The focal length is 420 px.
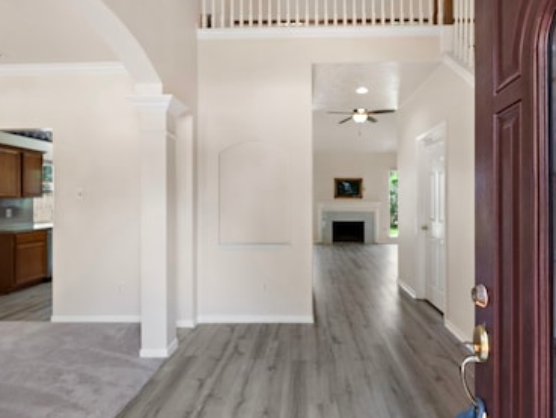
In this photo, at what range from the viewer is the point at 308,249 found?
4.51 m

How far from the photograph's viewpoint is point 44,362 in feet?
11.7

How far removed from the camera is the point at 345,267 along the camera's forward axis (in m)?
8.29

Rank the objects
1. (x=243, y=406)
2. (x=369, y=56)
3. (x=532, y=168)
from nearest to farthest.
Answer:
1. (x=532, y=168)
2. (x=243, y=406)
3. (x=369, y=56)

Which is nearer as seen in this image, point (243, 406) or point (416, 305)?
point (243, 406)

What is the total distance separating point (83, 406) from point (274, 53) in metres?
3.56

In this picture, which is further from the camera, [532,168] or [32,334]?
[32,334]

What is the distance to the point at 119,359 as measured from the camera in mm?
3594

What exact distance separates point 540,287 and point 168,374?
298 centimetres

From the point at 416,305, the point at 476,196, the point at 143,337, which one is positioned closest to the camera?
the point at 476,196

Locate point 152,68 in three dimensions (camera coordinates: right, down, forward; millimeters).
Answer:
(-975, -1110, 3345)

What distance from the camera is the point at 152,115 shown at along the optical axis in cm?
359

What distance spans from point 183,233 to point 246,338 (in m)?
1.24

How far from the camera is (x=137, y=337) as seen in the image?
164 inches

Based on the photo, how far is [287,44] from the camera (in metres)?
4.42

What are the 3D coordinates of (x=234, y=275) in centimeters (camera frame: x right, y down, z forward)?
(-45, 71, 457)

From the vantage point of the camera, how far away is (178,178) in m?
4.35

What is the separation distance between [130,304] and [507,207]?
4.38 metres

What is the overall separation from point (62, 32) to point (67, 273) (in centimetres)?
246

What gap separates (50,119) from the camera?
469cm

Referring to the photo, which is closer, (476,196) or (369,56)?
(476,196)

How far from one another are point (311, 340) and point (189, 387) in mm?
1300

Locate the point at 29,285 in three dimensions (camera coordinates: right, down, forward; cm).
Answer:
(-372, 115, 660)
